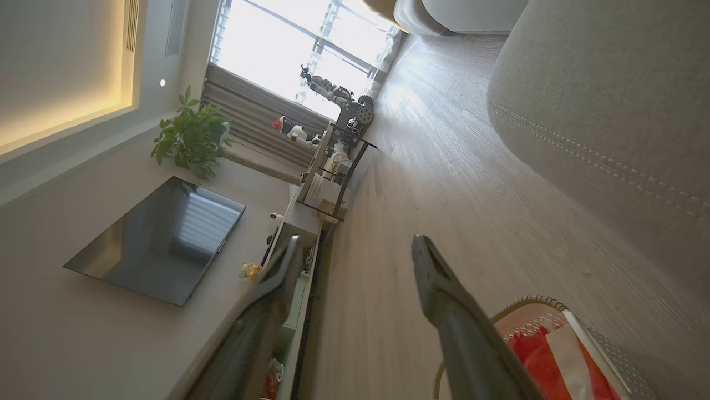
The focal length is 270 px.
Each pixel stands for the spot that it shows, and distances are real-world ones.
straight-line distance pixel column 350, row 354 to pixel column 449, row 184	3.0 ft
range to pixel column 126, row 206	7.7 ft
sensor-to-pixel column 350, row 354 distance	4.3 ft
